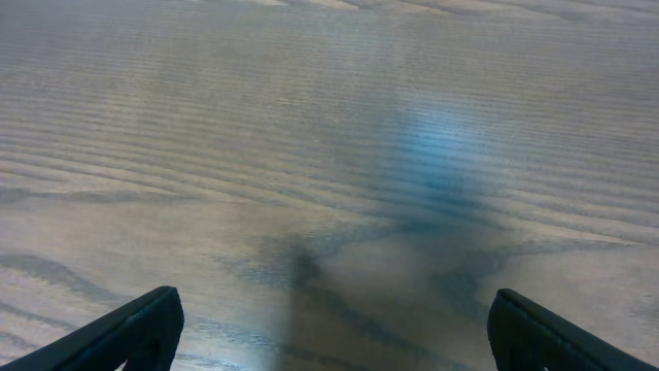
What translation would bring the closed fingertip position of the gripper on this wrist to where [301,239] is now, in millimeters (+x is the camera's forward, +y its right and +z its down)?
(100, -17, -3)

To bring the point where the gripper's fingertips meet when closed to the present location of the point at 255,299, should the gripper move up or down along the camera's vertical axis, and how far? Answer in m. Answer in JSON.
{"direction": "down", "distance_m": 0.028}

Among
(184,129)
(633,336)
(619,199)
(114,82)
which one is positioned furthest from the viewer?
(114,82)

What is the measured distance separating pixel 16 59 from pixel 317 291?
0.318m

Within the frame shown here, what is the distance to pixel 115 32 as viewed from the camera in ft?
0.933

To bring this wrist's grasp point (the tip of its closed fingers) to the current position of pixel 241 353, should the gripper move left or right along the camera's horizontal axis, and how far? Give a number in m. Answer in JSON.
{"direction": "left", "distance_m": 0.046}

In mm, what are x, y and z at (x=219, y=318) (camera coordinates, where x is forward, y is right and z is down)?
(180, -61, 72)

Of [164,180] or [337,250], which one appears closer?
[337,250]

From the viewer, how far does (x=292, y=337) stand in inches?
6.85

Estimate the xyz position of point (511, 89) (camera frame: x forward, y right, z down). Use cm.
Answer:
(23.3, 12.5, -6.8)

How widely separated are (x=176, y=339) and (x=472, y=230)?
0.520 feet

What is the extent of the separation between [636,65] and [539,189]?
0.132 meters

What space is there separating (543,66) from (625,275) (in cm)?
14.9

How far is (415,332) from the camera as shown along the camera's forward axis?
171 mm

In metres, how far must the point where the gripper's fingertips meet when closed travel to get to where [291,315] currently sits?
0.093

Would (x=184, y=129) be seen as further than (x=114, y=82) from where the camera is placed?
No

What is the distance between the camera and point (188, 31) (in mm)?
278

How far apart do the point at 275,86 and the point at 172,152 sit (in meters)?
0.086

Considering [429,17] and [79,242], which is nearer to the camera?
[79,242]

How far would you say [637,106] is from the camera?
220 mm

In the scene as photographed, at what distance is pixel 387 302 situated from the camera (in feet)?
0.584

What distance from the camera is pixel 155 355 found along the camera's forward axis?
0.085m

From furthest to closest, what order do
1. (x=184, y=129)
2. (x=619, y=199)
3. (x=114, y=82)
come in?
(x=114, y=82) → (x=184, y=129) → (x=619, y=199)

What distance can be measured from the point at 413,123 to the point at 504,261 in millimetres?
102

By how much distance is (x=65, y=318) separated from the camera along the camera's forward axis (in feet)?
0.609

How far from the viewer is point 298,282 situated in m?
0.185

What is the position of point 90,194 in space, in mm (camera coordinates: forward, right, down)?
(218, -159, 5)
